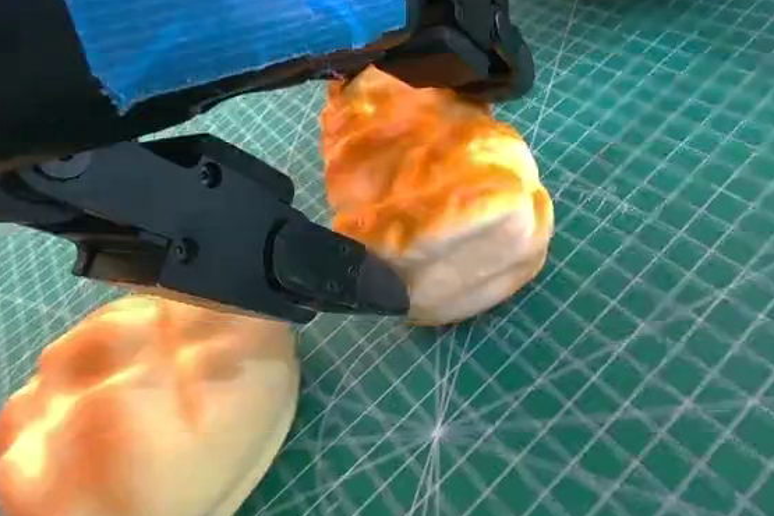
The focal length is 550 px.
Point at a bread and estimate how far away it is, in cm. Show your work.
Location: (152, 416)
Opposite edges: (3, 408), (294, 408)
Size in pixels = 294 - 3 = 291 px
Actual size ≈ 7.5 cm
Distance from the camera = focal length × actual size / size in pixels = 550 × 7.5 / 291 = 14.2 cm
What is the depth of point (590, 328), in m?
0.146
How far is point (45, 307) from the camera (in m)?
0.229
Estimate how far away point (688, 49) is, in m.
0.199
